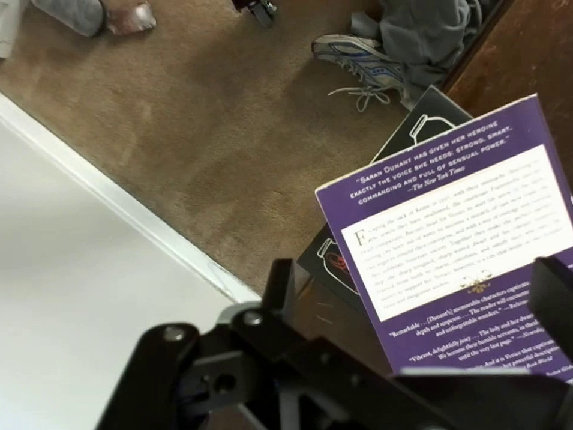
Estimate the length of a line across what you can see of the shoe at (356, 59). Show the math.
Real size ≈ 17.3 cm
Endpoints: (349, 34), (368, 103)
Size in the image = sqrt((368 - 349)^2 + (103 - 34)^2) = 72 px
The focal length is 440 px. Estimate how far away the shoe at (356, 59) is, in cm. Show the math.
Depth = focal length * real size / size in the image = 440 * 17.3 / 72 = 105.7 cm
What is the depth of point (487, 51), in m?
0.29
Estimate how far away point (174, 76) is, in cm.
114.8
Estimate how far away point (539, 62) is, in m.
0.29
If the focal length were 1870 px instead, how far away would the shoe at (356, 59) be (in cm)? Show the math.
Depth = focal length * real size / size in the image = 1870 * 17.3 / 72 = 449.3 cm
